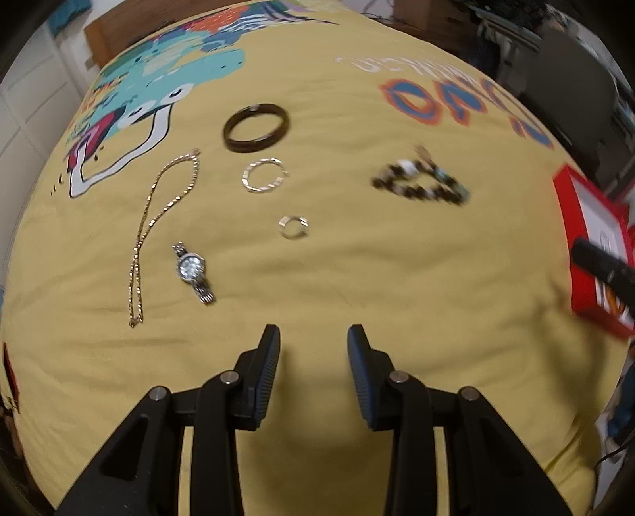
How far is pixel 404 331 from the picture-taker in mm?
147

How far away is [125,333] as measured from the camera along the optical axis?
0.156m

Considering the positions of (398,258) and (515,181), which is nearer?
(398,258)

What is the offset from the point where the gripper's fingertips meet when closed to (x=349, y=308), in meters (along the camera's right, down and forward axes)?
(0.023, -0.008, 0.026)

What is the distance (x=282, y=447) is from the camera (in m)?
0.124

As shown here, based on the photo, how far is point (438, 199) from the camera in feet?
0.593

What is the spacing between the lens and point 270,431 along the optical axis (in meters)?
0.129

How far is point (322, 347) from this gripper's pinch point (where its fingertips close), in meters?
0.025

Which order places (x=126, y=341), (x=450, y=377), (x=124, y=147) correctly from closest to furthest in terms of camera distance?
(x=450, y=377)
(x=126, y=341)
(x=124, y=147)

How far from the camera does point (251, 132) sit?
8.75 inches

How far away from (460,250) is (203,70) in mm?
537

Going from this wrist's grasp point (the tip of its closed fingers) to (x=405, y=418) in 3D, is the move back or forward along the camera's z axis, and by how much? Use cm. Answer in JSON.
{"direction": "back", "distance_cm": 7.4}

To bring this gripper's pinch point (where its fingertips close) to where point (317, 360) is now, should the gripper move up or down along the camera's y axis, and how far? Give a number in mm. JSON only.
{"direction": "down", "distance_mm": 23}

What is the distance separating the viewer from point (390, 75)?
0.898 feet

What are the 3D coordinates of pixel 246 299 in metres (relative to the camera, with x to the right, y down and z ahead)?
(-0.047, 0.023, 0.165)

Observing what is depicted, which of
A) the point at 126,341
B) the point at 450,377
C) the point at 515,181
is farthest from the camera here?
the point at 515,181

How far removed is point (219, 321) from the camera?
0.160 meters

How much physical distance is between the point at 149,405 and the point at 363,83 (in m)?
0.380

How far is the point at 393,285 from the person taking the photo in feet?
0.520

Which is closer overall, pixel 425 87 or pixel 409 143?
pixel 409 143

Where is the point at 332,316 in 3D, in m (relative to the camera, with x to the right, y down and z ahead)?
(0.012, 0.032, 0.155)

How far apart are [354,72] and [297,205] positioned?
27.4cm

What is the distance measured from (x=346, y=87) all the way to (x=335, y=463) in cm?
38.5

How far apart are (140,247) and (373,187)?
0.693ft

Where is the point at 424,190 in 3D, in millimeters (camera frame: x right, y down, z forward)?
(92, -64, 181)

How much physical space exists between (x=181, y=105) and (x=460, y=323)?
1.405 ft
